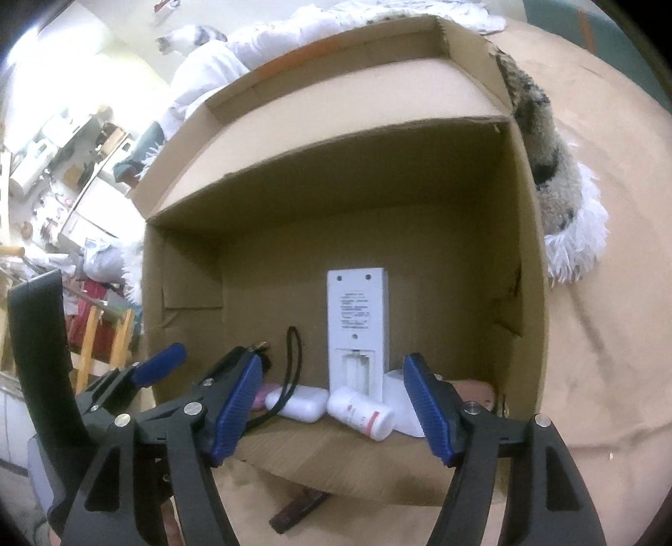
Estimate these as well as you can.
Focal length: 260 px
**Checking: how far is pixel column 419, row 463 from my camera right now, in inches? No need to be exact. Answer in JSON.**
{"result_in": 5}

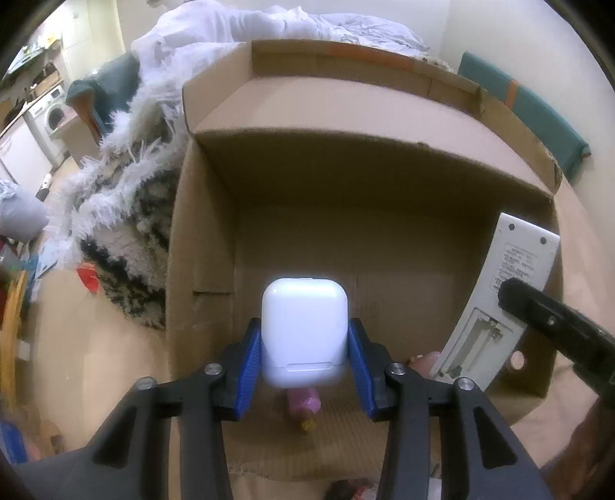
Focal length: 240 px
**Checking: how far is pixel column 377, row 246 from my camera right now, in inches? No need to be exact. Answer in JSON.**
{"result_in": 8}

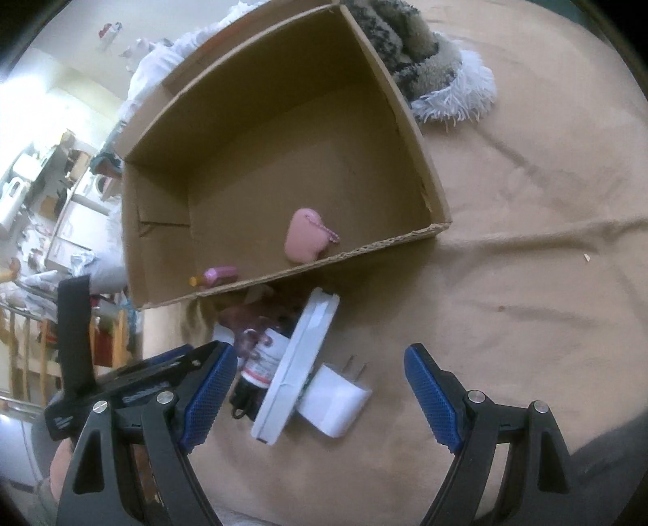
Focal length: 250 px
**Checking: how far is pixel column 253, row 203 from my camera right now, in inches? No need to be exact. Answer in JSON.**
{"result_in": 10}

